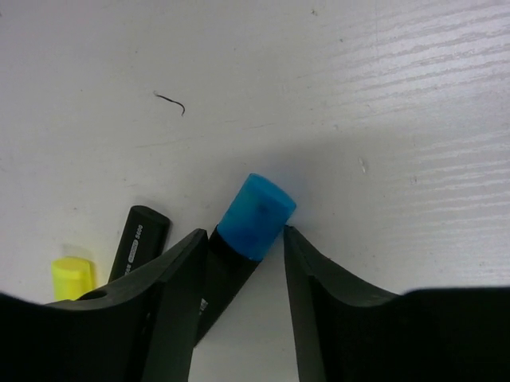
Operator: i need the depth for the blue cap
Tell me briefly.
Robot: Close to 139mm.
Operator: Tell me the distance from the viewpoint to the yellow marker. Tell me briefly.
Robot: Around 187mm.
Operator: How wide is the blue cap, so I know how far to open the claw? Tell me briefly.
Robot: About 25mm.
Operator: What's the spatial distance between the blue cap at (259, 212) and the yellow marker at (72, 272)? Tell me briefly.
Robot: Approximately 128mm.
